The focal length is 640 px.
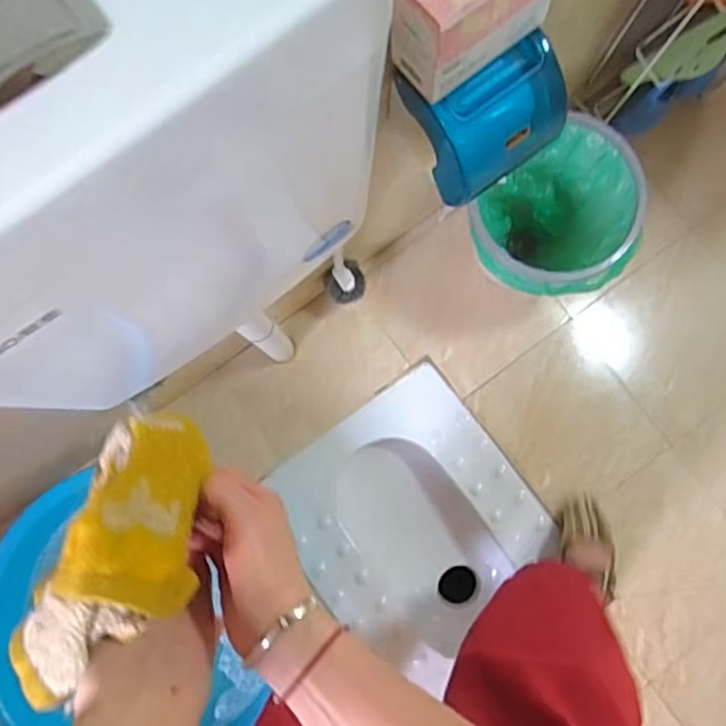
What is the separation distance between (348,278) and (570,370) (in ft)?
1.50

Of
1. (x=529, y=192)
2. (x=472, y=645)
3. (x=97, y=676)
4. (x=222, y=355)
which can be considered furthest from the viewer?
(x=222, y=355)

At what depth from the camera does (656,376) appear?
3.869 feet

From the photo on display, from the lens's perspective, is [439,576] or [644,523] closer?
[644,523]

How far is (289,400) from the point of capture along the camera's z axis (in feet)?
3.90

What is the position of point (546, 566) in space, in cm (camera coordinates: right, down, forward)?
(28.7, 31.8, 99.6)

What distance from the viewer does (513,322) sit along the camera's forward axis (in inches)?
47.51

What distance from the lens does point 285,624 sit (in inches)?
13.55

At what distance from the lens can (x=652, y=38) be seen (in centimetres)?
92.7

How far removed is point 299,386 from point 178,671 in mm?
838

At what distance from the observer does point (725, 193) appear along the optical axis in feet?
3.90

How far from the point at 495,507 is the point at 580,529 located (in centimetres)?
15.2

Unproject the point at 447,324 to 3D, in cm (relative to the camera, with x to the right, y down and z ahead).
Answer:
(15.9, -7.4, 121.0)

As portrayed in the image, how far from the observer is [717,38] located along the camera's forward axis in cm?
87.7

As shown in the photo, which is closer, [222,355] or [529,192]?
[529,192]

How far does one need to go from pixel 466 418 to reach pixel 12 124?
3.323ft

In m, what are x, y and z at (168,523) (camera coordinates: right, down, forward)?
(-0.106, 0.088, 0.349)

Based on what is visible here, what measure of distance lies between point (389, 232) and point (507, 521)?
0.58 metres

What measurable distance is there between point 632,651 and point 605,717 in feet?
1.99

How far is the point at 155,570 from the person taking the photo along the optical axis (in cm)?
32.3

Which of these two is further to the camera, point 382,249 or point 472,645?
point 382,249

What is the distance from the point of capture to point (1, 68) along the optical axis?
0.25 metres

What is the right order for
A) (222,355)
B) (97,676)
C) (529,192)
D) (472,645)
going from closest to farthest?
(97,676) < (472,645) < (529,192) < (222,355)
